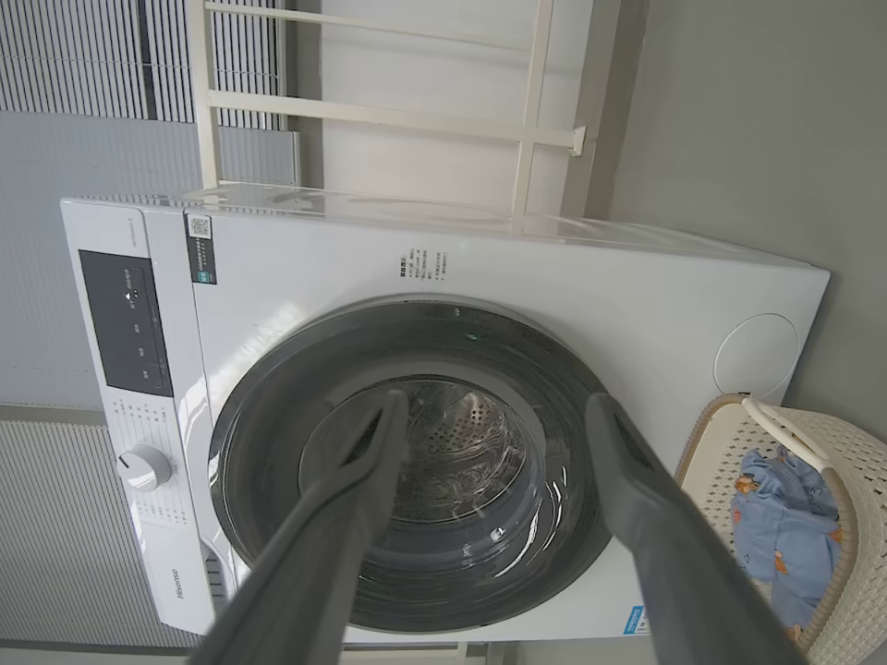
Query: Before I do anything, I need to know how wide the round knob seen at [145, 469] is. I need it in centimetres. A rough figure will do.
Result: The round knob seen at [145, 469]: about 5cm.
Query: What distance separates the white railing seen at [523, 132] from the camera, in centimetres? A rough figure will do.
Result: 104cm.
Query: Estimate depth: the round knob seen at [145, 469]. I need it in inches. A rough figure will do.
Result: The depth is 19in.
